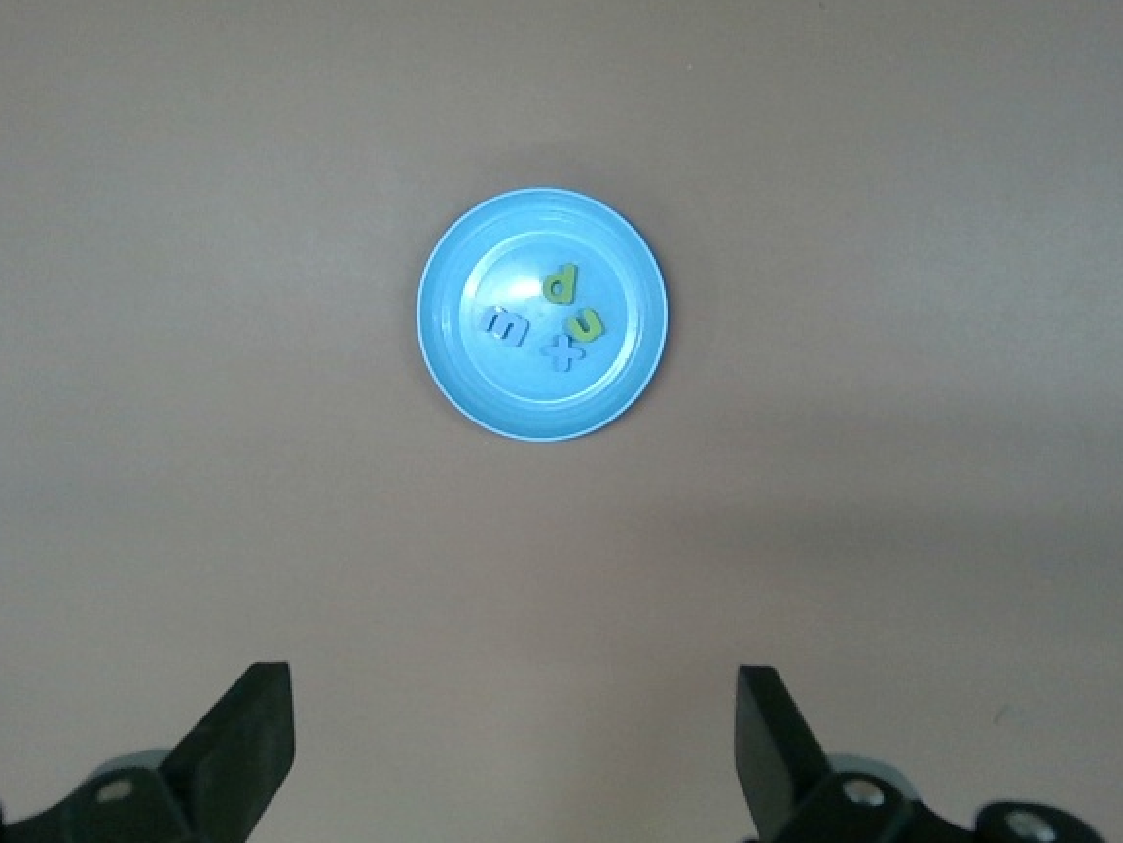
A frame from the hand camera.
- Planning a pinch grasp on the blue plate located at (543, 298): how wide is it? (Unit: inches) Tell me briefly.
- The blue plate located at (543, 298): about 7.8 inches.
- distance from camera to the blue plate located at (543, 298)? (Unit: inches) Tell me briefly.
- It's 24.1 inches away.
